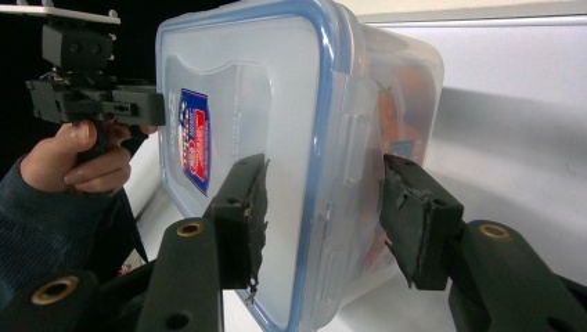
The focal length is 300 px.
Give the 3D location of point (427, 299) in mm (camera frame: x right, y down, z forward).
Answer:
(61, 61, 136)

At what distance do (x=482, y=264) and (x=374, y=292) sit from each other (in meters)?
0.103

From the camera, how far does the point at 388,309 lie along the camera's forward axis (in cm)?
14.4

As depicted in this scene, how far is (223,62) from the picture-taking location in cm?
14.4

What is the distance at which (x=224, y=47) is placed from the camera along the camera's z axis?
5.45 inches

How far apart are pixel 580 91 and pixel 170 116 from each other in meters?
0.237

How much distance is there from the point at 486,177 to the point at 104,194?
317 millimetres

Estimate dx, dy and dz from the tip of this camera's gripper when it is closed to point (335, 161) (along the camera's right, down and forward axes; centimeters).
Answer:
(0.3, -0.8, -2.8)

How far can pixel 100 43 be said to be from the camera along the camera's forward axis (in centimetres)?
25.9

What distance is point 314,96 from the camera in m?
0.081

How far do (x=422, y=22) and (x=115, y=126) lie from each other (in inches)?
10.72

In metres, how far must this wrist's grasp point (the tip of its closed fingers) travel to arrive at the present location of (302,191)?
0.025

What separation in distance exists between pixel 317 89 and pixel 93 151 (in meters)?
0.258

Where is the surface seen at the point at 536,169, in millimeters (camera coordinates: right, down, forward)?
(108, 2, 132)

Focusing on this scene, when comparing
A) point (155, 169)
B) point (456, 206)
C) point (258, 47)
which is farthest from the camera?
point (155, 169)

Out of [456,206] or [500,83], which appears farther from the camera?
[500,83]

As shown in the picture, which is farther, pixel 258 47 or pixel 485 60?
pixel 485 60

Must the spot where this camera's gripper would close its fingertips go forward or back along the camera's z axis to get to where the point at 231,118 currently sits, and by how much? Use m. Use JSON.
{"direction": "forward", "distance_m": 0.032}

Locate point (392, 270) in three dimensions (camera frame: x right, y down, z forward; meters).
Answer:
(0.047, 0.050, 0.143)

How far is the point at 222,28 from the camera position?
13.7 cm

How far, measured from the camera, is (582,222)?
0.115 meters

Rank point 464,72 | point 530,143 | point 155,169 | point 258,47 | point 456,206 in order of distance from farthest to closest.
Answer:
1. point 155,169
2. point 464,72
3. point 530,143
4. point 258,47
5. point 456,206

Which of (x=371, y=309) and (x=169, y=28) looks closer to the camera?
(x=371, y=309)

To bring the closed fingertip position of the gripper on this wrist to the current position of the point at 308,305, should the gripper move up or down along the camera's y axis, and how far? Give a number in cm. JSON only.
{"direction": "down", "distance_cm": 3.6}

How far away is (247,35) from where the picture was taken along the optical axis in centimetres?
11.0

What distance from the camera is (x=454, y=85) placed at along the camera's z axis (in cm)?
17.7
